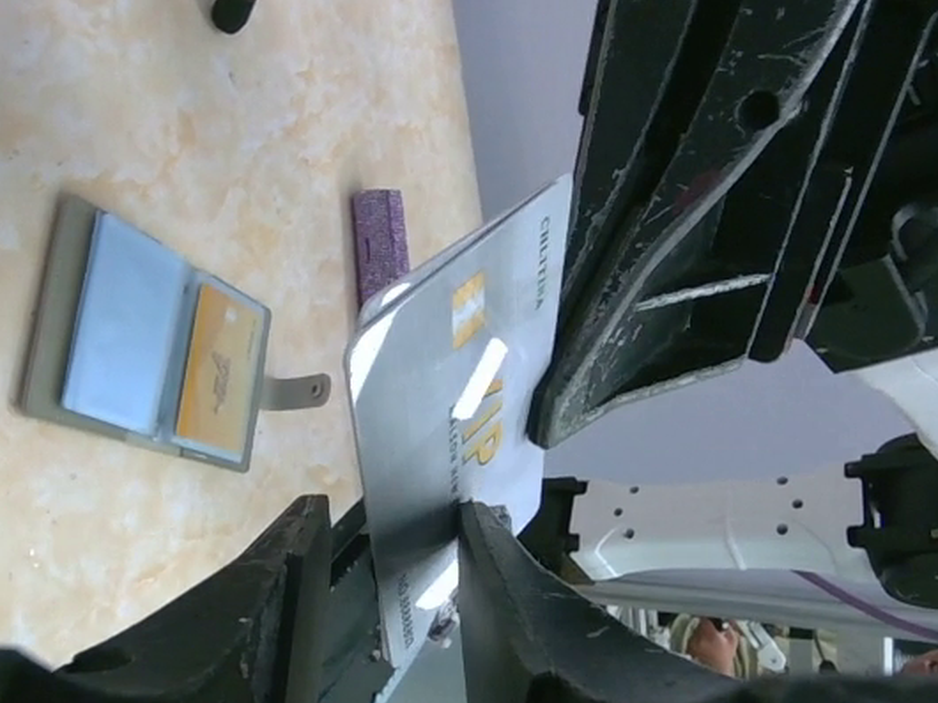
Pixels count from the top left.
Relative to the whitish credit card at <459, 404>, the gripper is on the left.
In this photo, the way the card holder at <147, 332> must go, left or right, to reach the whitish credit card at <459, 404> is right.
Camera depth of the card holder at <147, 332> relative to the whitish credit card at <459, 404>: farther.
